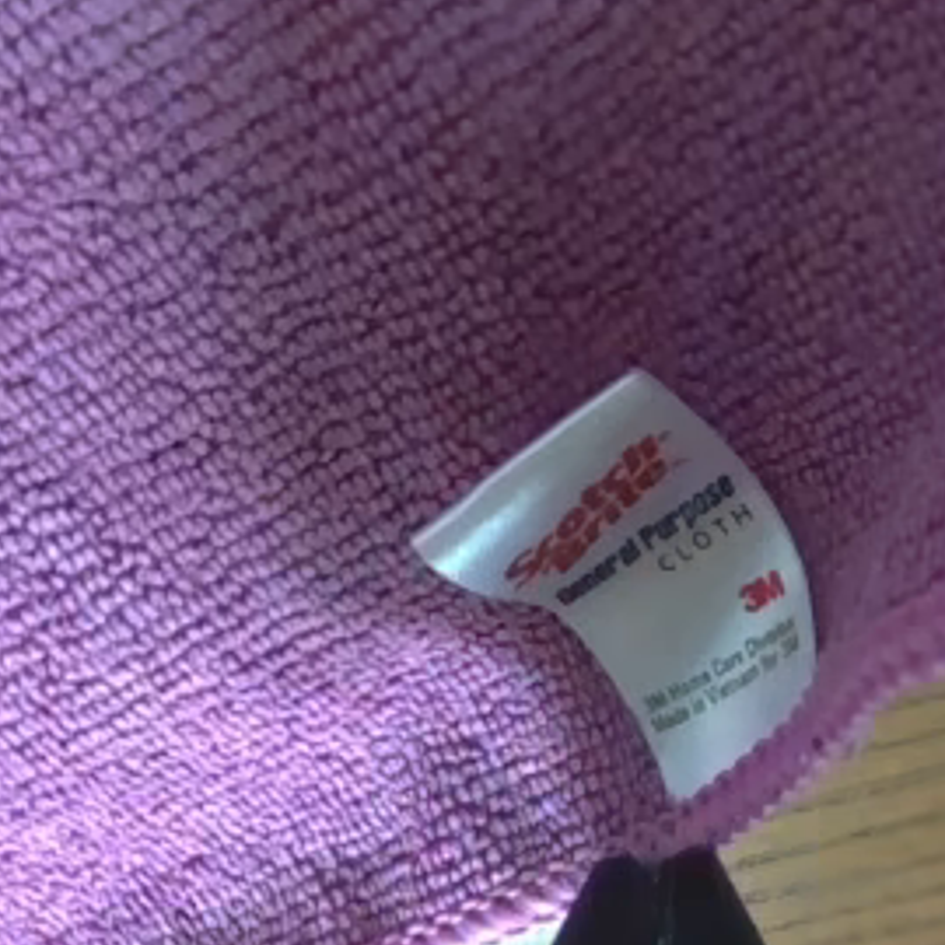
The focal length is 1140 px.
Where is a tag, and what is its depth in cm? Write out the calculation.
Pixel: (617, 530)
Edge pixels: (586, 640), (752, 474)
Size in the image = sqrt((752 - 586)**2 + (640 - 474)**2) = 235 px
Actual size ~ 2.0 cm
Distance = focal length * actual size / size in the image = 1140 * 2.0 / 235 = 9.7 cm
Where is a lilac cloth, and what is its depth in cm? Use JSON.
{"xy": [117, 225], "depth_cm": 7.8}
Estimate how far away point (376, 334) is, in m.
0.084
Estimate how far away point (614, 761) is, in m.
0.102
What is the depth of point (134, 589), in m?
0.089
